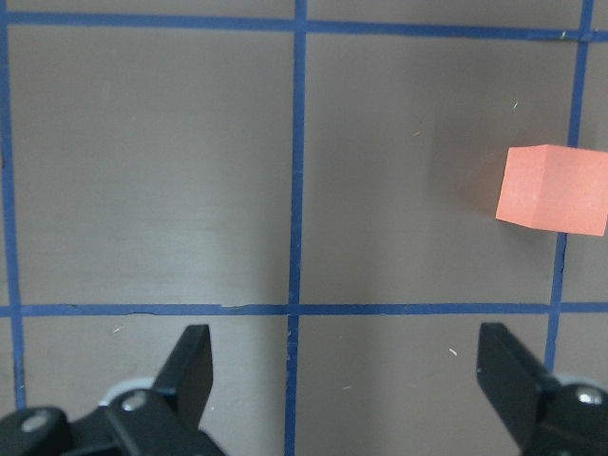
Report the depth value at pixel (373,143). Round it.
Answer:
15 in
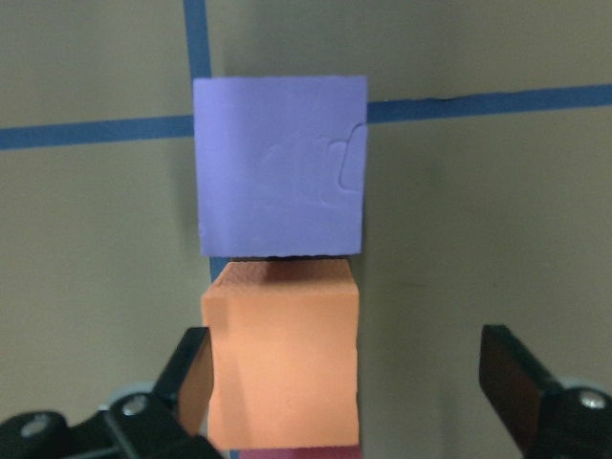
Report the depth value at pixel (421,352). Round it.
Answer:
10 in
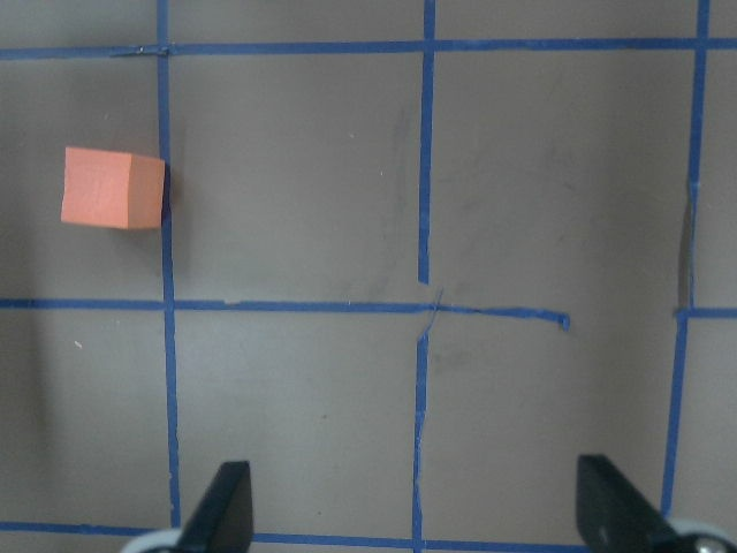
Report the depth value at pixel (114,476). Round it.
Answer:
21 in
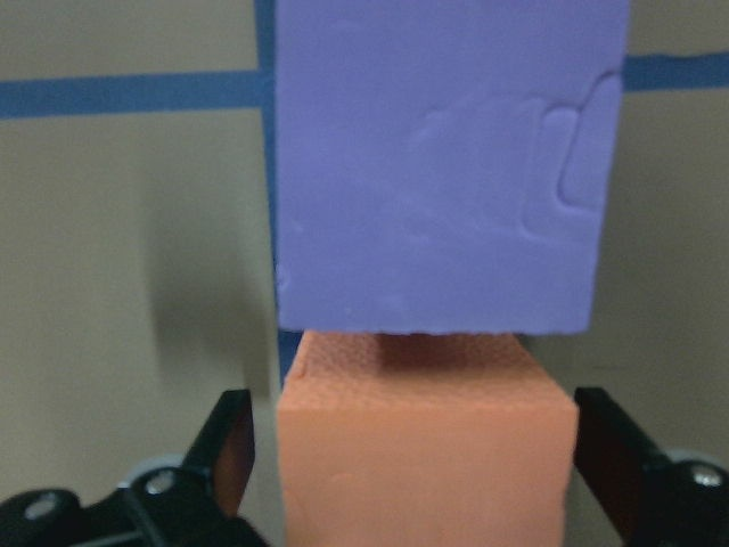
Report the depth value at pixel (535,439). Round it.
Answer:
4 in
